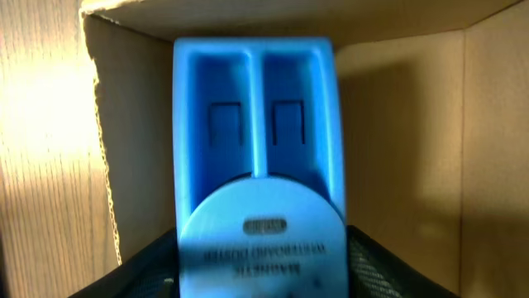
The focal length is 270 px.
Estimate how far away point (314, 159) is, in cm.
9.1
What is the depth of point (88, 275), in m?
0.231
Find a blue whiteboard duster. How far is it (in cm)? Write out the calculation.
Pixel: (259, 190)
Opposite edges: (174, 171), (342, 165)
Size in the image = √((342 − 174)² + (171 − 165)²) = 168 px
Physical size ≈ 5.3 cm
Depth = focal length × physical size / size in the image = 270 × 5.3 / 168 = 8.5 cm
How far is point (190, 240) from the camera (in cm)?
7.9
